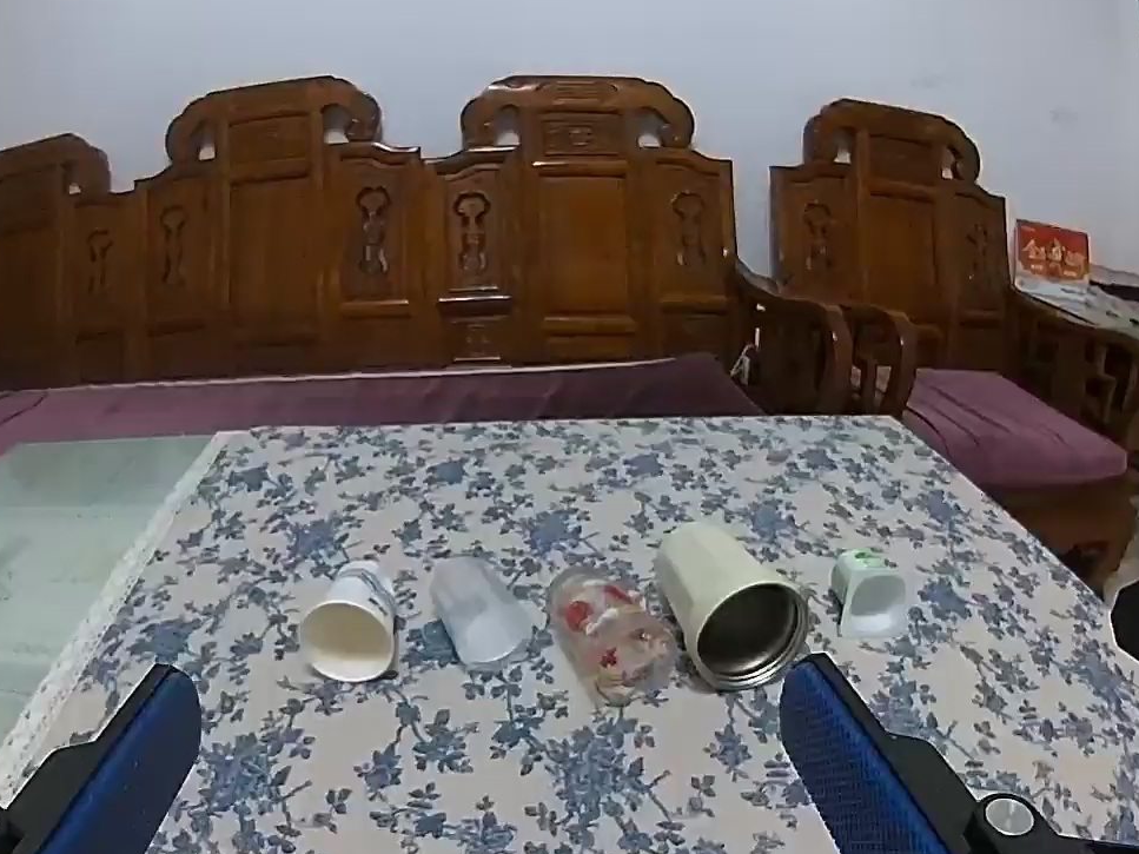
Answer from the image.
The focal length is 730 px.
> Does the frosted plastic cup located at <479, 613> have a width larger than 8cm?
no
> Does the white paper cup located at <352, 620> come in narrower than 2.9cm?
no
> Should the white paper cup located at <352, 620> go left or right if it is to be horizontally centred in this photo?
right
